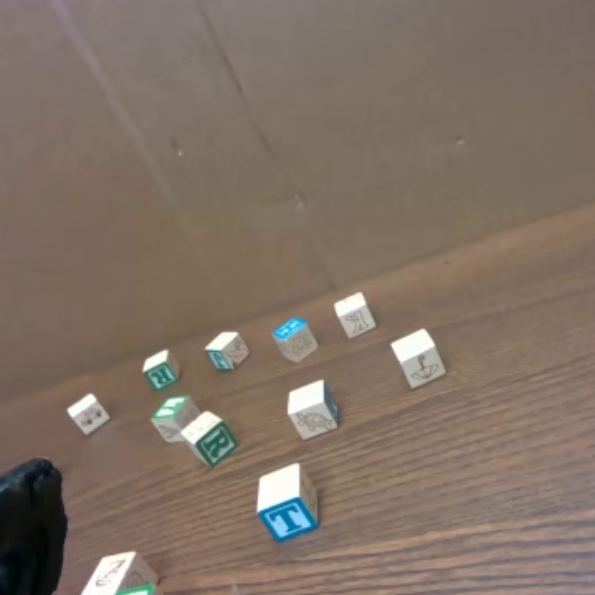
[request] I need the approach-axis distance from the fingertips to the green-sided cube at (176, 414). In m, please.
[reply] 0.324 meters.
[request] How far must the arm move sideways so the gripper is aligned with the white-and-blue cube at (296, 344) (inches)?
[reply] Left 2.0 inches.
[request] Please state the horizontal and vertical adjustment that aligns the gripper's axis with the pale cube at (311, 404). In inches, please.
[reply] Left 1.1 inches; down 6.8 inches.
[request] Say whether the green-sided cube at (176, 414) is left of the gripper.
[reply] Yes.
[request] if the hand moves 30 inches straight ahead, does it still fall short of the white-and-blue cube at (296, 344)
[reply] No.
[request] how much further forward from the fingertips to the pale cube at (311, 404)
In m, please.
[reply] 0.265 meters.
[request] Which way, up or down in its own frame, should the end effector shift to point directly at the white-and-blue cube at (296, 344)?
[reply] Down.
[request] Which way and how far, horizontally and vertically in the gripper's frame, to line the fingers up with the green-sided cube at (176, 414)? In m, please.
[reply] Left 0.156 meters; down 0.228 meters.
